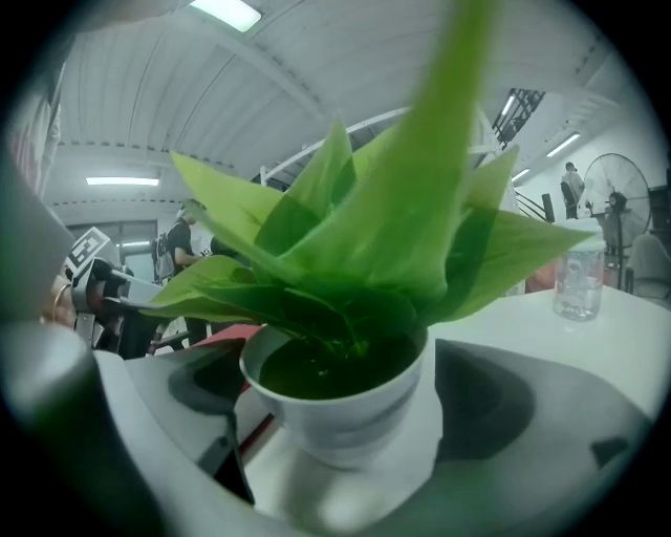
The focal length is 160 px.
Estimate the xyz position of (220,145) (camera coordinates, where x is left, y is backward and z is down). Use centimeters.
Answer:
(171.3, -170.6, -180.5)

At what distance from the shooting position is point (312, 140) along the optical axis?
1.924 meters

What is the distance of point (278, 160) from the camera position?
2252 mm

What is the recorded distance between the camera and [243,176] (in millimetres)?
2525

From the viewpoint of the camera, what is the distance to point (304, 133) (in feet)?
6.011

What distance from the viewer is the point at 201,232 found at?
317.4cm

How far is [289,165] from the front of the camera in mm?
1303

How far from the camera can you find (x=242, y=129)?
5.153 ft

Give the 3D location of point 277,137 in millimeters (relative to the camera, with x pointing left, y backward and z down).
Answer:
(845, -1864, -1873)

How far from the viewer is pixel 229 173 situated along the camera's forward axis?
2358 millimetres

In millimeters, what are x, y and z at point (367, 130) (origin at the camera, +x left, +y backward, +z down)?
(-252, -990, -1048)

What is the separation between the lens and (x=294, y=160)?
1.249 metres
